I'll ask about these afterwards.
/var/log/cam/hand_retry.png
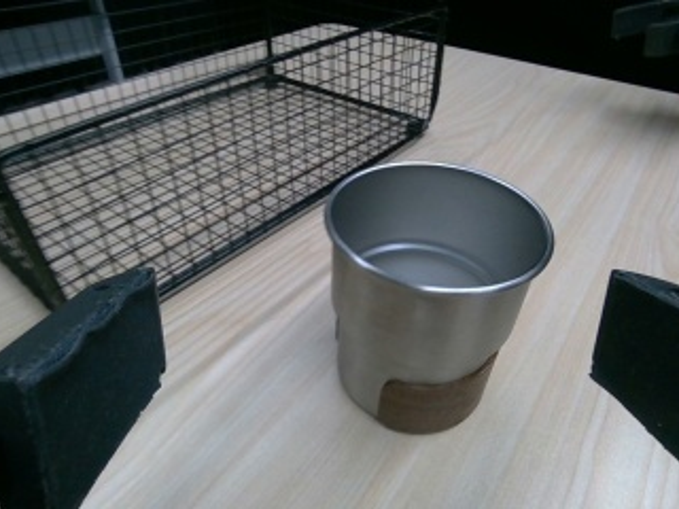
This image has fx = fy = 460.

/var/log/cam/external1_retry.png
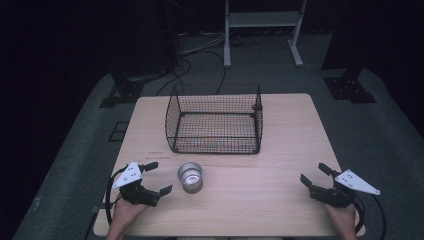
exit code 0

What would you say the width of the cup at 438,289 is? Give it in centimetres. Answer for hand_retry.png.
6.7

